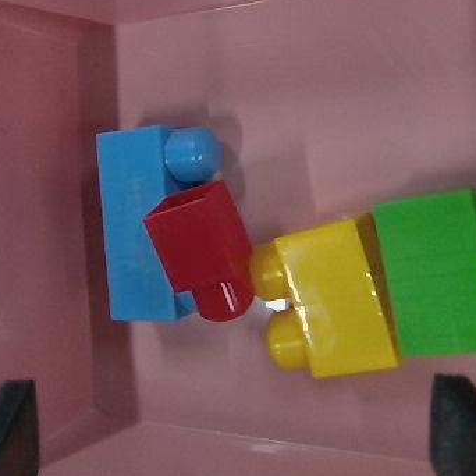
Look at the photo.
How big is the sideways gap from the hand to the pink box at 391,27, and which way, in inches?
right by 3.3 inches
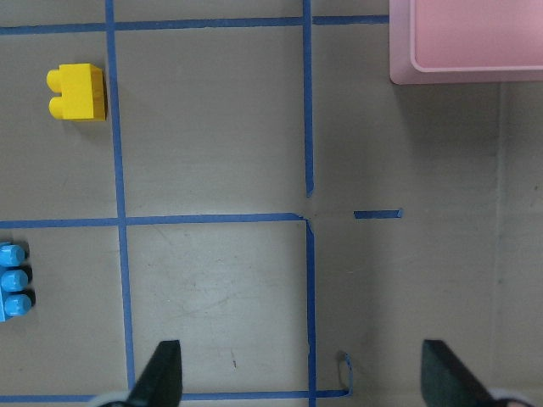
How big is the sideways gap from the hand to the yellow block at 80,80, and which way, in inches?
left by 9.5 inches
